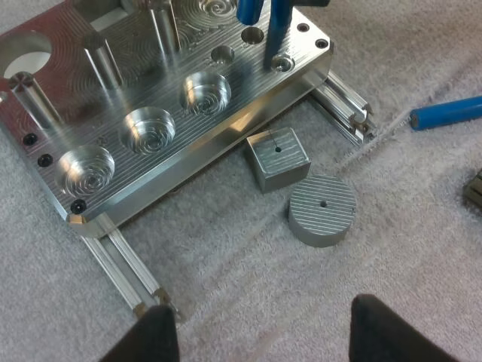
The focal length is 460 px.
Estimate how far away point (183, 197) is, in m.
0.376
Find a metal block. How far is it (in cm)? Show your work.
Position in the image: (276, 158)
Opposite edges: (266, 130), (289, 185)
Span in the image = sqrt((289 - 266)^2 + (185 - 130)^2) = 60 px
True span ≈ 4.8 cm
Distance from the camera = focal length * true span / span in the image = 460 * 4.8 / 60 = 36.8 cm
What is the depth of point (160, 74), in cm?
35.8
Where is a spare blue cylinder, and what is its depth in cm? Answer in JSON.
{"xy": [443, 113], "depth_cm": 39.4}
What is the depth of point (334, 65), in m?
0.433
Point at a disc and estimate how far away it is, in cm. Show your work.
Position in the image: (321, 210)
Opposite edges: (321, 175), (321, 246)
Span in the image = 246 - 175 = 71 px
True span ≈ 5.5 cm
Distance from the camera = focal length * true span / span in the image = 460 * 5.5 / 71 = 35.6 cm
